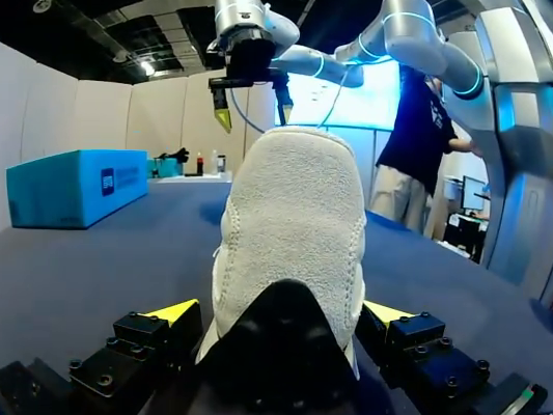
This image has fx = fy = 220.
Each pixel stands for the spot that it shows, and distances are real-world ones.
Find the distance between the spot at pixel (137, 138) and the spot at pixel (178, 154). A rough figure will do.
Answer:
1.1 metres
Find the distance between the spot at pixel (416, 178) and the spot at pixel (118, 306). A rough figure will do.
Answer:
1.3 metres
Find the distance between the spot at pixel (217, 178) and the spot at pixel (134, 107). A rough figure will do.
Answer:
1.7 metres
